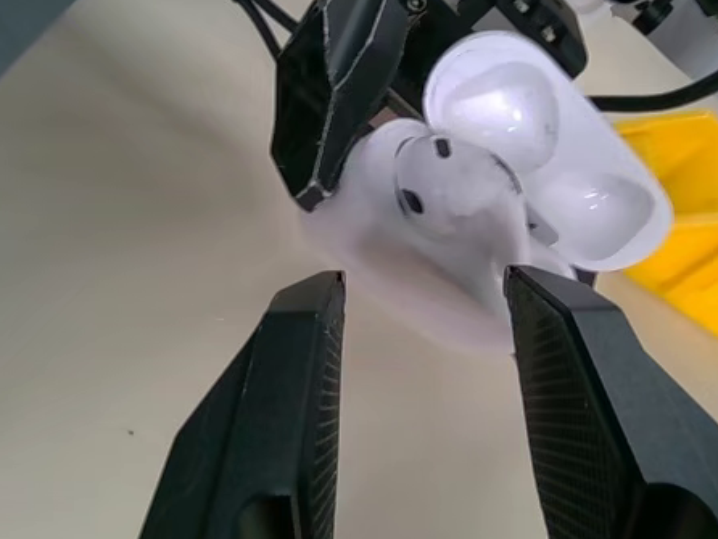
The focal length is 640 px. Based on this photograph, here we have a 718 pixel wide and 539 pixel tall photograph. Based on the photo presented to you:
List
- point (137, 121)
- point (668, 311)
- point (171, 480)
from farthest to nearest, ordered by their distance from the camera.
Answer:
point (668, 311), point (137, 121), point (171, 480)

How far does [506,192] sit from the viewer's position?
0.12m

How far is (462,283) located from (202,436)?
0.07m

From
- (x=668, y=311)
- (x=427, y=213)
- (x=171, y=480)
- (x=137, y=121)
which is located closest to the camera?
(x=171, y=480)

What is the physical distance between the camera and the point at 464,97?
129mm

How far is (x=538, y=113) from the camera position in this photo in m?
0.13

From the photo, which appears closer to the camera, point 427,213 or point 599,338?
point 599,338

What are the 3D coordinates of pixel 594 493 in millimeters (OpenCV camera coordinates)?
(24, 23, 64)

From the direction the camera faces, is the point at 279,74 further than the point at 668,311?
No

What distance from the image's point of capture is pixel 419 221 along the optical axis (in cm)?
12.1

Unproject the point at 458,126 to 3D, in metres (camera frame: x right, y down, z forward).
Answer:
(0.020, -0.029, 0.127)

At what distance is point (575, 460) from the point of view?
6.9cm

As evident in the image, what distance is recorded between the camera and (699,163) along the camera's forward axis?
1.417 ft

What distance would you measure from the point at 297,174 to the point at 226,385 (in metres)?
0.06

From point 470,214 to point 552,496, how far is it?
0.06 meters

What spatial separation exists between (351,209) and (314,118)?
19mm

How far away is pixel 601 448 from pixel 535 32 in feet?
0.37

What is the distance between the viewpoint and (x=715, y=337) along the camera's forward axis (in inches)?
15.40

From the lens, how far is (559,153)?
13.9 centimetres

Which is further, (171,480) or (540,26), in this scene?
(540,26)

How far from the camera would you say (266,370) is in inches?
2.76

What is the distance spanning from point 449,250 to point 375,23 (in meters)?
0.05

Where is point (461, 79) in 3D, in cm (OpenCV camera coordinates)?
(2.1, -4.0, 13.0)
